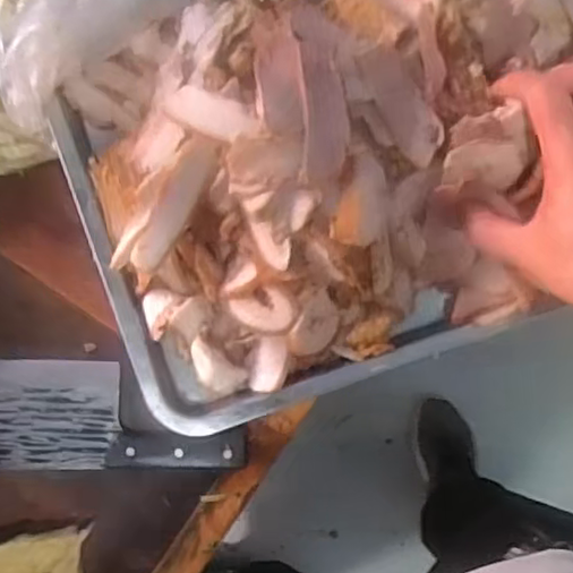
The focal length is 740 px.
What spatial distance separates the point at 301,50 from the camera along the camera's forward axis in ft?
1.552

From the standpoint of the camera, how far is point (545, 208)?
45.2cm

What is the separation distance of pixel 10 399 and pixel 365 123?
38.7 centimetres

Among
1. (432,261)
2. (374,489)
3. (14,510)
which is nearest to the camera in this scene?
(432,261)

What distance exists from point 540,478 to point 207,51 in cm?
130.8

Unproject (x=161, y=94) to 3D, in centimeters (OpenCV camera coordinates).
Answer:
(-7.9, -11.9, 48.0)

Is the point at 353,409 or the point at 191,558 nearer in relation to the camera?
the point at 191,558

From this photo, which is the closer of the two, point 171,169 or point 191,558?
point 171,169

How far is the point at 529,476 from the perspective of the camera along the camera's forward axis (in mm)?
1536

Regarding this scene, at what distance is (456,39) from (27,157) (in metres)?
0.356

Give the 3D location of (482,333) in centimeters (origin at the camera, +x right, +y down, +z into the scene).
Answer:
(12.9, 3.2, 49.8)

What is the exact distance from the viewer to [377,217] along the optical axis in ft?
1.537

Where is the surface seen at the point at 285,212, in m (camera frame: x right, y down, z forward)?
(-0.001, -0.044, 0.464)

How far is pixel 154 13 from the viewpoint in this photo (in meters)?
0.503

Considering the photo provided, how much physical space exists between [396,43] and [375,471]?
1124 millimetres

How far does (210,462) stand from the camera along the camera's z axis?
0.621 m

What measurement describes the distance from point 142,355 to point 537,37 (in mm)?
333

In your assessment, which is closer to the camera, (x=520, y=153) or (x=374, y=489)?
(x=520, y=153)

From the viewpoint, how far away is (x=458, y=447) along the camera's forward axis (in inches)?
56.47

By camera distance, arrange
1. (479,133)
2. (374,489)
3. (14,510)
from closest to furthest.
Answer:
(479,133) → (14,510) → (374,489)

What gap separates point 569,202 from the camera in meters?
0.438

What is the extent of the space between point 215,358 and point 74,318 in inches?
8.12

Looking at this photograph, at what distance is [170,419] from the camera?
50.1cm
